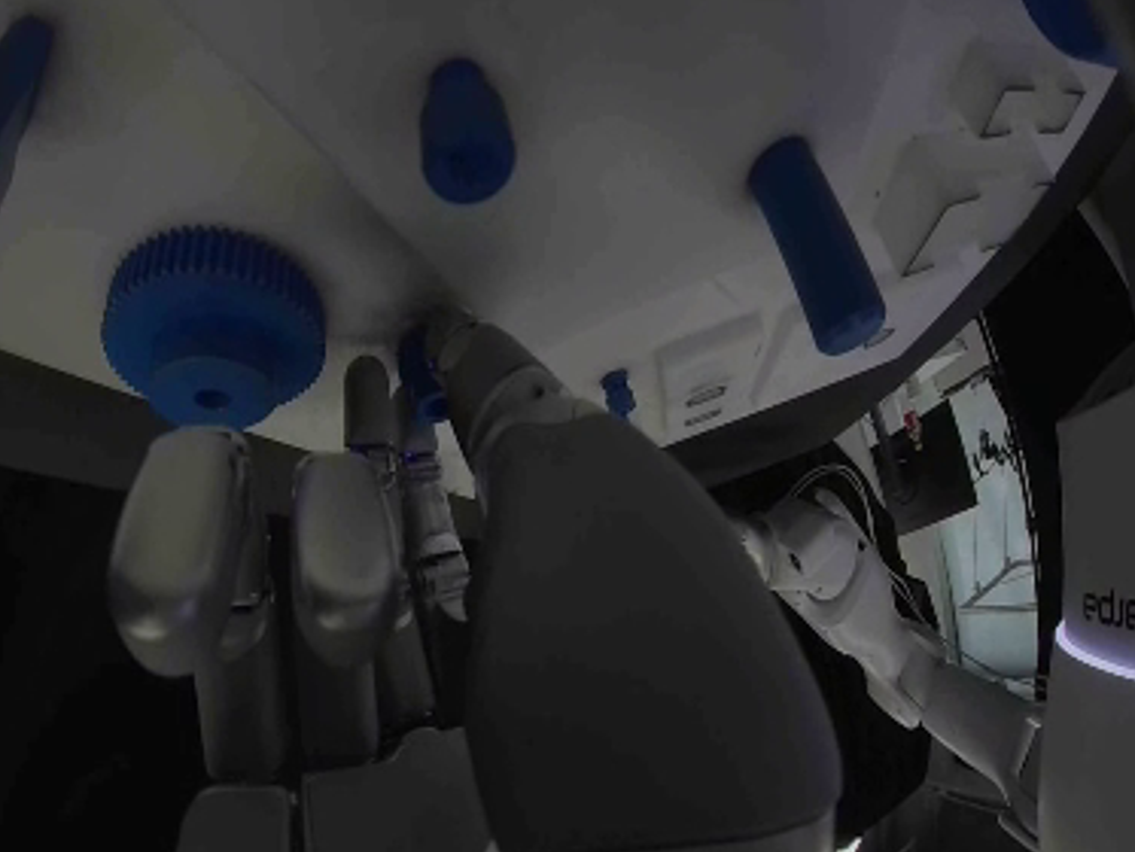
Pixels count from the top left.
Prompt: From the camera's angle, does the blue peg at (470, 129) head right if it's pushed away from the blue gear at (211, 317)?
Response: yes

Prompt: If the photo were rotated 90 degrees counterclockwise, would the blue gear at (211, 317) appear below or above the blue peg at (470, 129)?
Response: below

